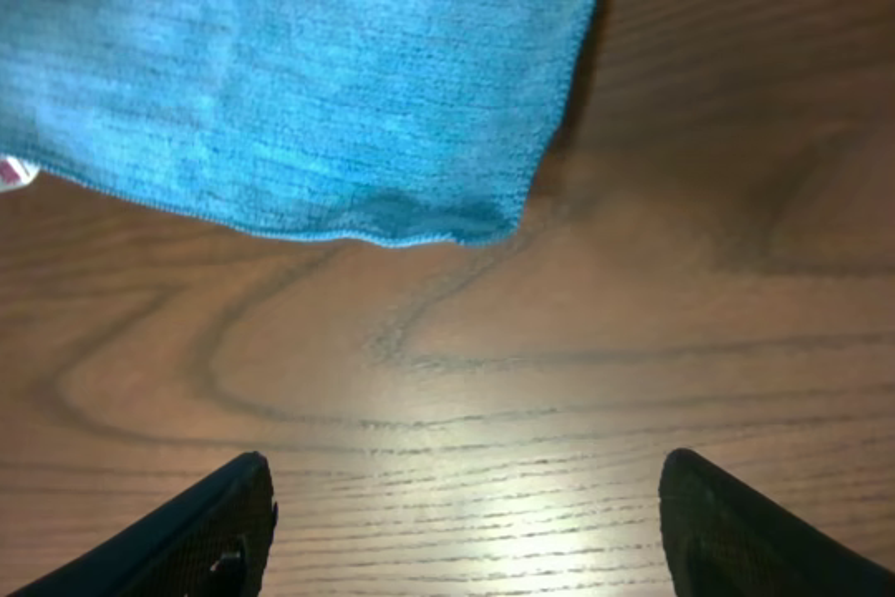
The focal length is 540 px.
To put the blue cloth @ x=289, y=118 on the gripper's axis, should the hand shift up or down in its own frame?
up
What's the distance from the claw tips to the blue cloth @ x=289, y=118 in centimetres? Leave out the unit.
18.1
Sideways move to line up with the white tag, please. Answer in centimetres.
22.6 to the left
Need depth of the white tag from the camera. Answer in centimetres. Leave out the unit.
26.6
